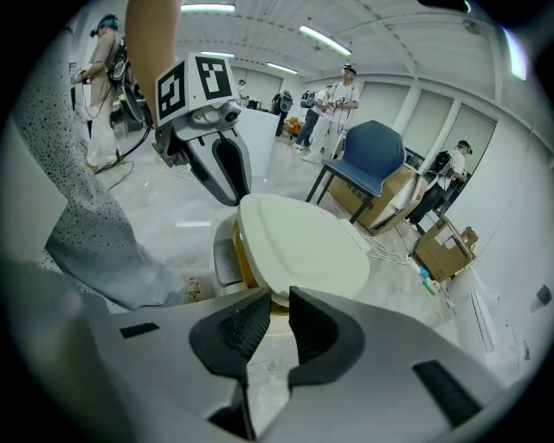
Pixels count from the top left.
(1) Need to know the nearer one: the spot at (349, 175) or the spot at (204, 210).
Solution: spot at (349, 175)
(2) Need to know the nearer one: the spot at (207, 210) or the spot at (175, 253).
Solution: spot at (175, 253)
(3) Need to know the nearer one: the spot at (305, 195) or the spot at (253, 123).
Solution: spot at (253, 123)
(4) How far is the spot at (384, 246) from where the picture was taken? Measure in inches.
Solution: 41.7
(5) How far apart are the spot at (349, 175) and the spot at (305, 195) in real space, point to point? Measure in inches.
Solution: 25.5
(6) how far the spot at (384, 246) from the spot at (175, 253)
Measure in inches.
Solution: 63.2
